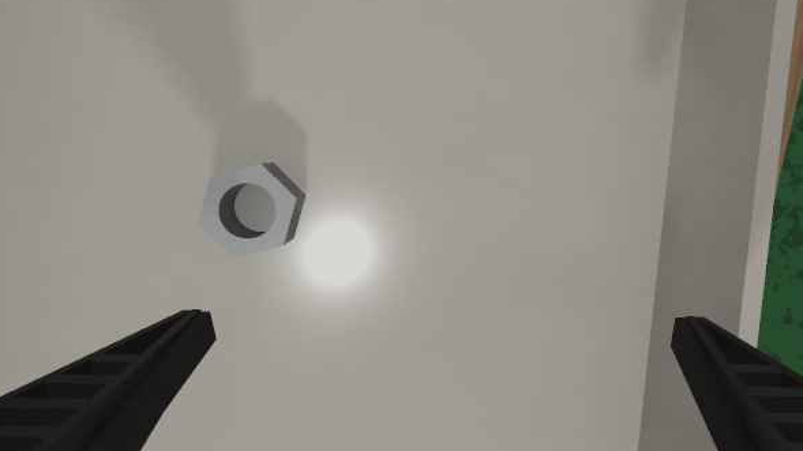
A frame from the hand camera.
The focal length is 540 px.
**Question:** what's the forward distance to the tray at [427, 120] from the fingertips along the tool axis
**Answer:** 4.4cm

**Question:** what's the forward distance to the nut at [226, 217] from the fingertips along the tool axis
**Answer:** 2.5cm

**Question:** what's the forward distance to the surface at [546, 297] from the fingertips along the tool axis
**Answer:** 3.2cm

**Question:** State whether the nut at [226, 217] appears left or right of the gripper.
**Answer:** left

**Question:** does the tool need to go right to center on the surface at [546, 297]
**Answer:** yes

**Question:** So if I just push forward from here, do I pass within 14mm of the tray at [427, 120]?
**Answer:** no

